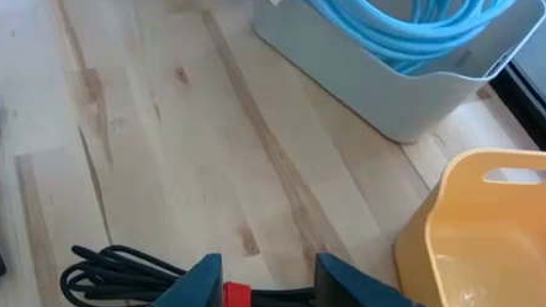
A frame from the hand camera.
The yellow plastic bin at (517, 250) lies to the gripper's right.
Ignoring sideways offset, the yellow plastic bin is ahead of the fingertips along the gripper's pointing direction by 16.1 cm.
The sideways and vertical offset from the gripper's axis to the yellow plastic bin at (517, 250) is 18.9 cm right and 7.4 cm down.
